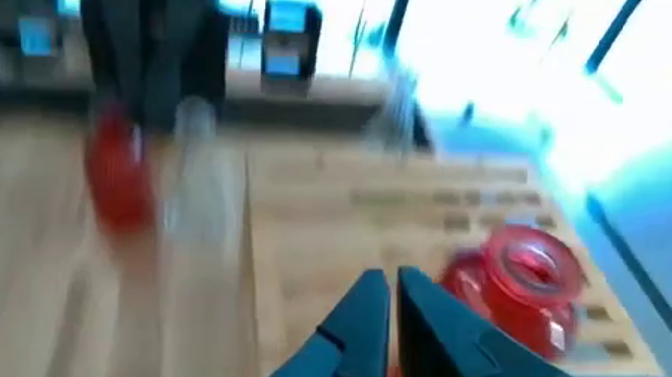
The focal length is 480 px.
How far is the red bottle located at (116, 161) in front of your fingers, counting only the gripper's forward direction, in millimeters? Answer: Around 331 millimeters forward.
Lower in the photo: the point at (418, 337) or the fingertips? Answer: In the photo, the point at (418, 337) appears lower than the fingertips.
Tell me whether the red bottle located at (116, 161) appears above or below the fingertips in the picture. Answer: In the picture, the red bottle located at (116, 161) is above the fingertips.
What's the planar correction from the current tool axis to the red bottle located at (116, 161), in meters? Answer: You'd move 0.221 meters to the left and 0.061 meters down.
